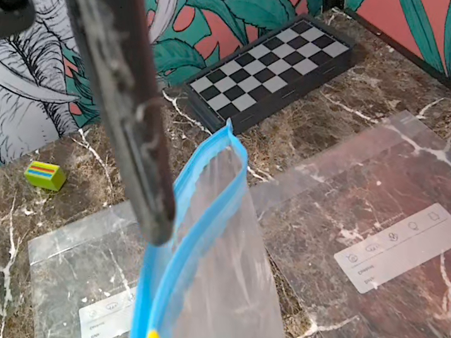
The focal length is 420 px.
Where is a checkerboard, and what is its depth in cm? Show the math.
Position in the image: (294, 59)
Opposite edges: (198, 117), (336, 35)
Size in pixels = √((336 − 198)² + (117 − 35)²) = 161 px
True size ≈ 24.8 cm
Depth = focal length × true size / size in pixels = 420 × 24.8 / 161 = 64.7 cm
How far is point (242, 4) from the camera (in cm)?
75.8
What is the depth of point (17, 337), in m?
0.543
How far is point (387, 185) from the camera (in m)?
0.533
